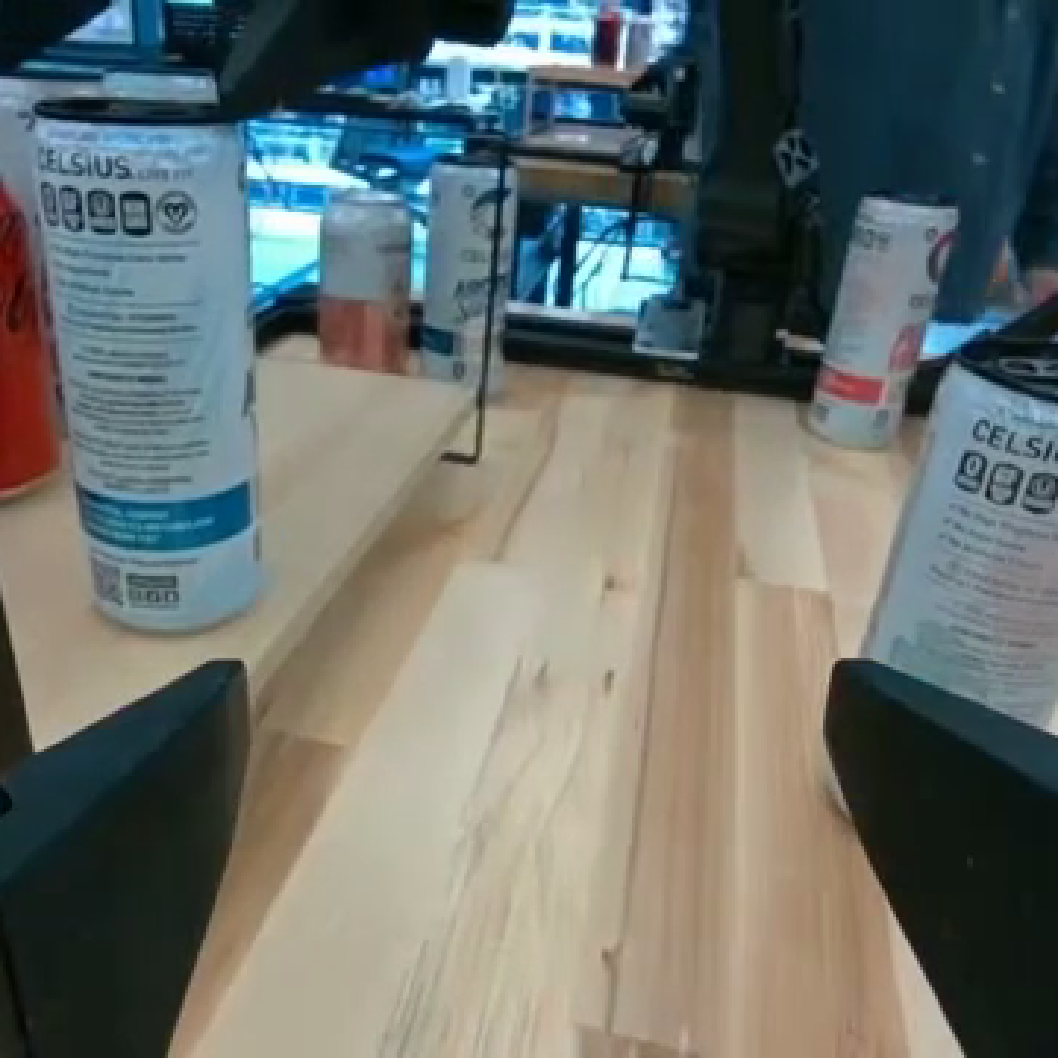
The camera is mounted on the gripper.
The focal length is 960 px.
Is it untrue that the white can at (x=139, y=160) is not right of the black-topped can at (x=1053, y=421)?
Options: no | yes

no

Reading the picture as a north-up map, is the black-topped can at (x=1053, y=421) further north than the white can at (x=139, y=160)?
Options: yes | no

no

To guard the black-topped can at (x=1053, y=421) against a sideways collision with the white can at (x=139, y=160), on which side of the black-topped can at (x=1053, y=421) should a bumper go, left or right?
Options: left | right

left

